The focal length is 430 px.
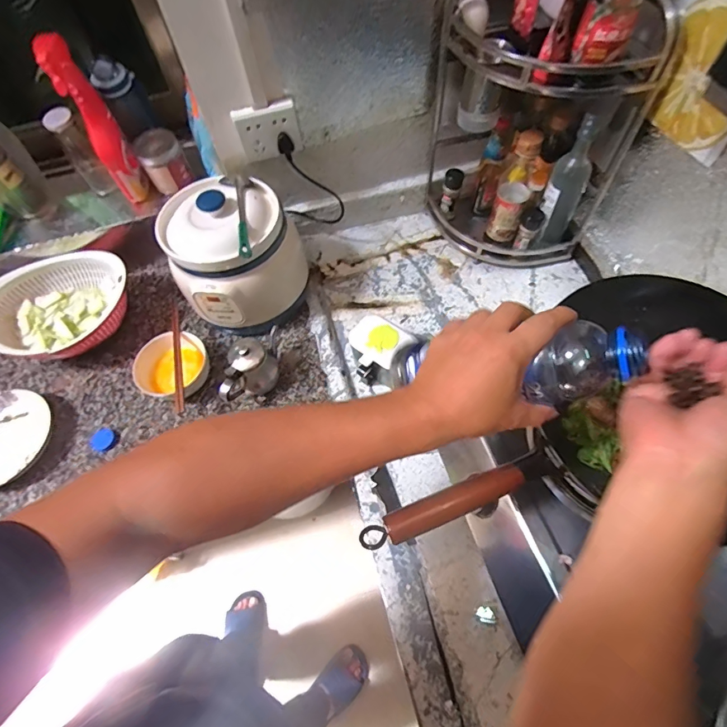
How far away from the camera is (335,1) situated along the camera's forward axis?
0.629 metres

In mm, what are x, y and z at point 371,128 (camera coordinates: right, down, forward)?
(16, -437, 810)

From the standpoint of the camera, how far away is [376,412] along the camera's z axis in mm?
315

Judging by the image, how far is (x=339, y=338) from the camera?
82.6 centimetres

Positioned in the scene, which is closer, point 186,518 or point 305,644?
point 186,518

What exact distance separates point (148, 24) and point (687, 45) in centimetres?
85.0

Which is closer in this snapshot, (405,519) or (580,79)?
(405,519)

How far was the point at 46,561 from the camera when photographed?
0.235m

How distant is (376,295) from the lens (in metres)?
0.885

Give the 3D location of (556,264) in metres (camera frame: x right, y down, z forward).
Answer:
(0.401, -0.204, 0.895)

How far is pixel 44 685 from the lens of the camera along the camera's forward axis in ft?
3.396

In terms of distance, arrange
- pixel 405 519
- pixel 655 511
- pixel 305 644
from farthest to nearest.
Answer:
pixel 305 644 > pixel 405 519 > pixel 655 511

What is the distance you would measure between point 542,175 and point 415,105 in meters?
0.265

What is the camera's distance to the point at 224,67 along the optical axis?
26.00 inches

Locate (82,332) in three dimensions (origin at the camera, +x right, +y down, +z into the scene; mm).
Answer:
(-505, -56, 779)

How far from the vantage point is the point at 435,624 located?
590mm

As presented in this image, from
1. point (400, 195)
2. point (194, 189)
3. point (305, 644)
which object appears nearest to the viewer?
point (194, 189)

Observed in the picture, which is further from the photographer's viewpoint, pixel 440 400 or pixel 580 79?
pixel 580 79

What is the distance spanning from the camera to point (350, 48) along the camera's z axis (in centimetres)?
68.7

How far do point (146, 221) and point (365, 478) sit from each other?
64.0cm

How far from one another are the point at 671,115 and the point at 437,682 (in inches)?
33.55

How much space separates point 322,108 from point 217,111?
17.6 centimetres

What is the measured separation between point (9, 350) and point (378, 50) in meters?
0.803
